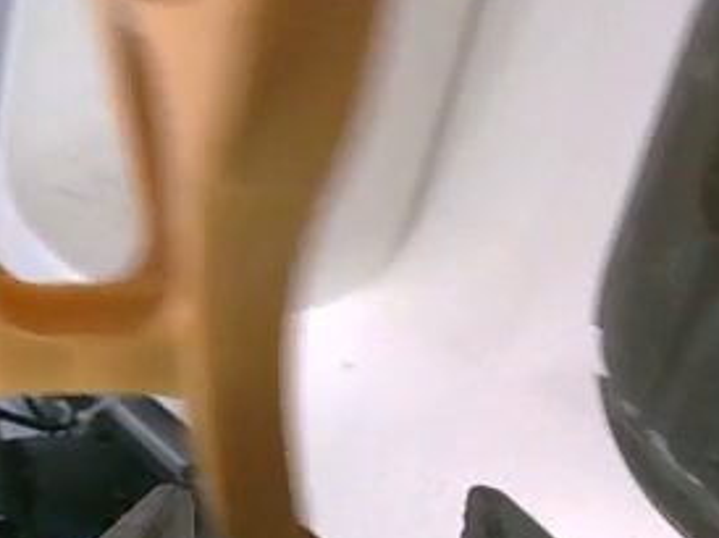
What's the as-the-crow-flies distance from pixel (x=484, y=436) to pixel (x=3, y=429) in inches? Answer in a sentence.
It comes to 11.6 inches.
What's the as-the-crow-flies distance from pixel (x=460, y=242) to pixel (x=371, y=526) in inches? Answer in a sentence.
It comes to 5.1 inches.
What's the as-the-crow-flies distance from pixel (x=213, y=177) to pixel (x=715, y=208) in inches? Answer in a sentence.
It comes to 8.2 inches.
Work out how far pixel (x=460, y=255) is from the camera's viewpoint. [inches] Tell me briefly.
Roughly 16.4 inches from the viewpoint.
